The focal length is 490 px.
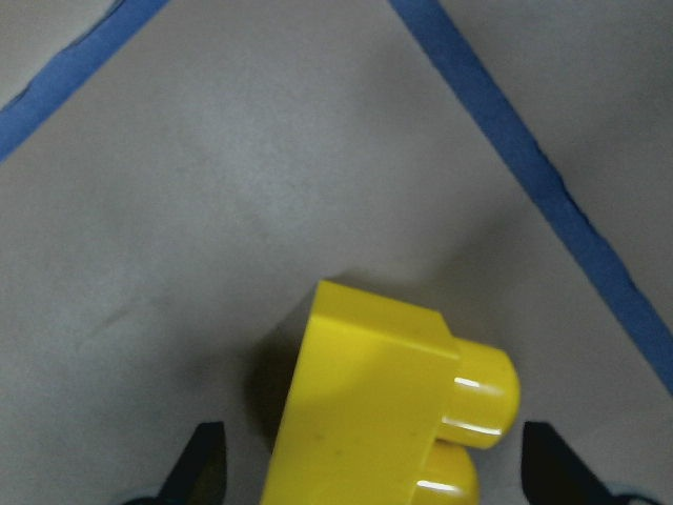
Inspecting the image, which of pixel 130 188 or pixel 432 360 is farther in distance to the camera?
pixel 130 188

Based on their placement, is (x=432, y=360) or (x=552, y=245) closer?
(x=432, y=360)

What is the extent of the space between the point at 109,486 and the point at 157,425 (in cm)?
2.9

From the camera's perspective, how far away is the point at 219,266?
143 mm

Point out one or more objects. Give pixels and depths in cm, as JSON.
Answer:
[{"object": "yellow block", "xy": [378, 409], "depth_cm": 11.7}]

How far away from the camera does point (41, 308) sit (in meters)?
0.148

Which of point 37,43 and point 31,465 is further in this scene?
point 31,465

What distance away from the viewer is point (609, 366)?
14.5cm

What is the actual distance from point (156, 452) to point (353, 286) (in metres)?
0.085

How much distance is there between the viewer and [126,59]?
0.131 m

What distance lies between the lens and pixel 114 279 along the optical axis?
0.476 ft

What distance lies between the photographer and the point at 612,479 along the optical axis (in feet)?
0.502

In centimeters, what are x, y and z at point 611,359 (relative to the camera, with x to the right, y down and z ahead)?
(8.1, 3.1, 14.4)

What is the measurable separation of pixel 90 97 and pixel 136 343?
0.238 ft

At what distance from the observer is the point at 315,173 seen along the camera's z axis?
0.445ft

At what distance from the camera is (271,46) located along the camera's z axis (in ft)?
0.423

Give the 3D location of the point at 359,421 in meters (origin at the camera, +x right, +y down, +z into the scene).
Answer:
(0.005, 0.040, 0.118)

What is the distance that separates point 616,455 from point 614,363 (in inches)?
1.22
